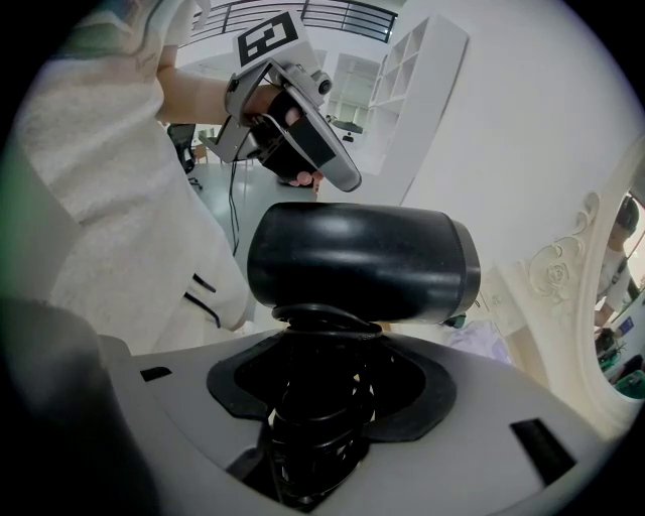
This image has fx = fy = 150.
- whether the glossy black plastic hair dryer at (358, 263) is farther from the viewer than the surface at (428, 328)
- No
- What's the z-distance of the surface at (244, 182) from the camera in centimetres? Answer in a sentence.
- The depth is 215.4 cm.
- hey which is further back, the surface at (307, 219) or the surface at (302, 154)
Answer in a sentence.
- The more distant is the surface at (302, 154).
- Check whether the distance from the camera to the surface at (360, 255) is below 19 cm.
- Yes
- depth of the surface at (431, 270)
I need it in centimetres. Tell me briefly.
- Estimated at 6.9 cm.
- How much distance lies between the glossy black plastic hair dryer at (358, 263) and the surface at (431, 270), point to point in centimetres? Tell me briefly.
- Best guess: 3.9 cm.
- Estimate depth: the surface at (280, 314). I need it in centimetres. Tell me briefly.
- Around 8.5 cm.
